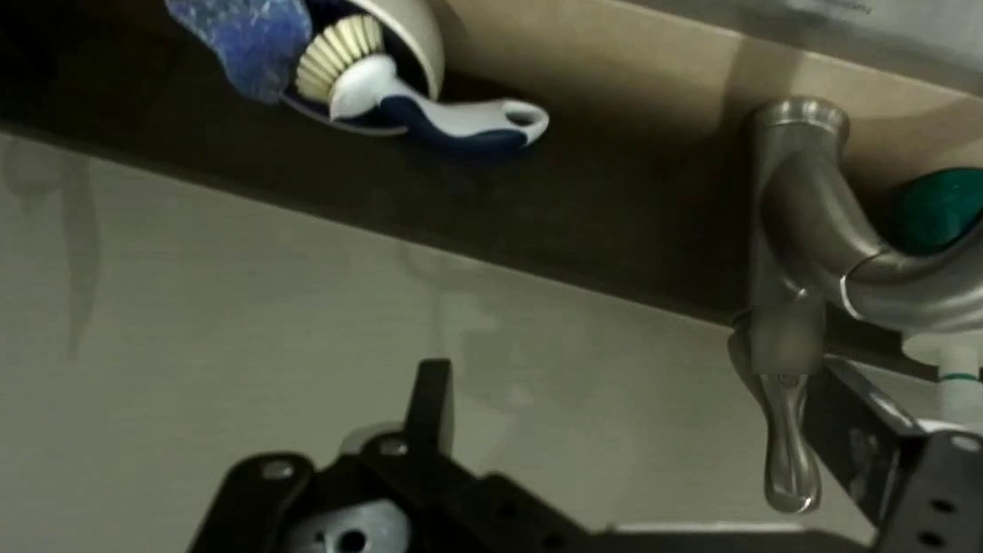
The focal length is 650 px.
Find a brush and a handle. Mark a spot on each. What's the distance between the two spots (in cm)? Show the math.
Brush: pixel (348, 80), depth ≈ 37.3 cm
Handle: pixel (495, 127), depth ≈ 41.0 cm
Difference in the image plane ≈ 8.4 cm
Depth difference = 41.0 − 37.3 = 3.7 cm
Total distance = √(difference in the image plane² + depth difference²) = √(8.4² + 3.7²) = 9.2 cm
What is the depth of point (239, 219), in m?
0.459
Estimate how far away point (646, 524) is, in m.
0.429
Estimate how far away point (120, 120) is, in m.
0.463
